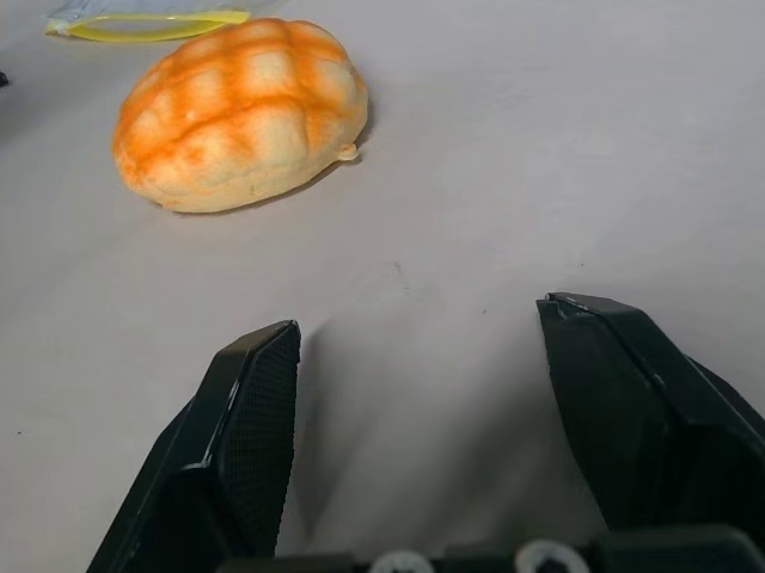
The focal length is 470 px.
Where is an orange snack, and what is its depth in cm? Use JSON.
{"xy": [234, 119], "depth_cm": 13.8}
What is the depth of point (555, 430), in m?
0.093
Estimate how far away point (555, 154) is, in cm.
14.6
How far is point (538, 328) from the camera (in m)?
0.108
